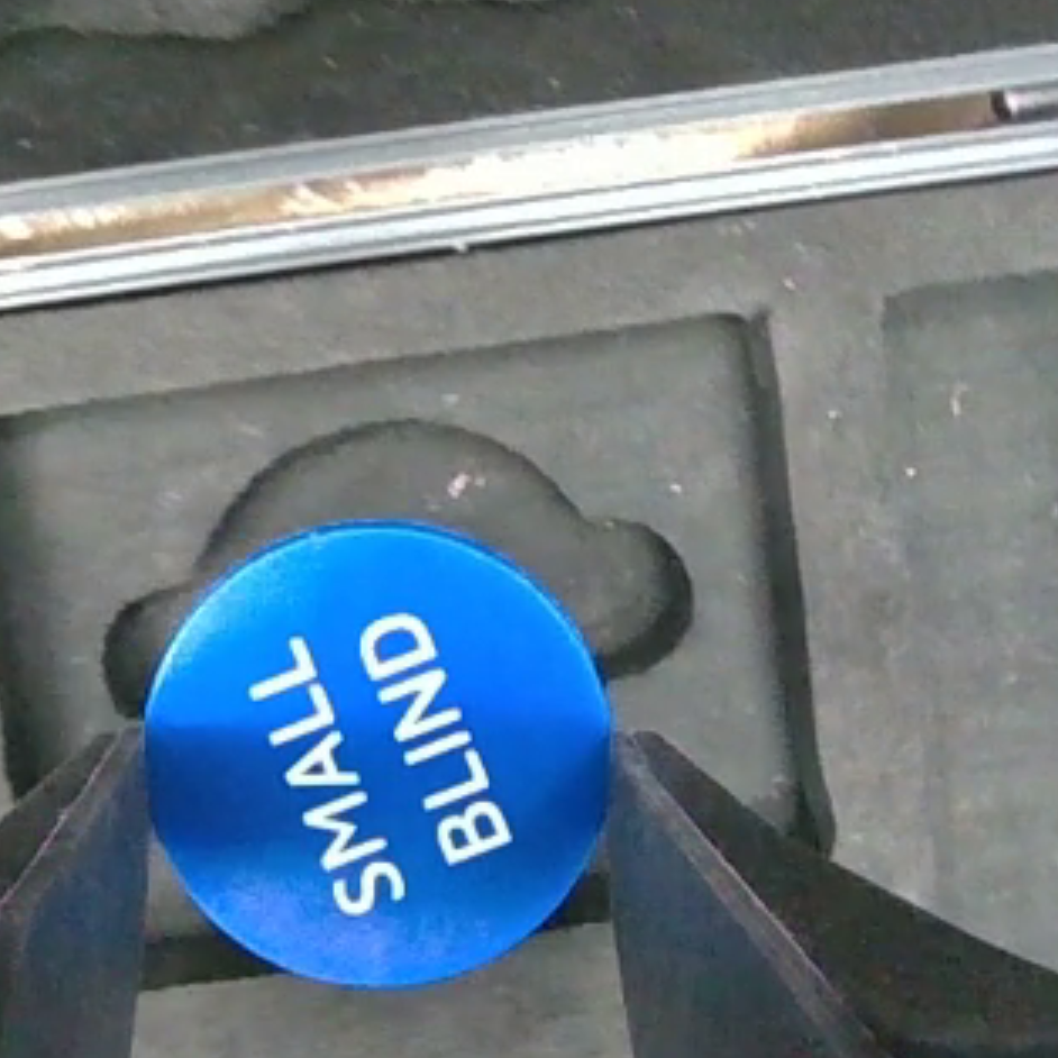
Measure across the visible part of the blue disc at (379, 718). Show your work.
Actual span ≈ 4.8 cm
Endpoints: (379, 523), (379, 985)
Span in the image = 985 - 523 = 462 px
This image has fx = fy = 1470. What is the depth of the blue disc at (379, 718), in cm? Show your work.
Distance = focal length * actual span / span in the image = 1470 * 4.8 / 462 = 15.3 cm
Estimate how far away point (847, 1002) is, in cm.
7.2
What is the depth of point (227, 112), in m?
0.153
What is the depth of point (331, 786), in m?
0.150
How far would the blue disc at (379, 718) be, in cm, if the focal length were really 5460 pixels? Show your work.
Distance = focal length * actual span / span in the image = 5460 * 4.8 / 462 = 56.7 cm
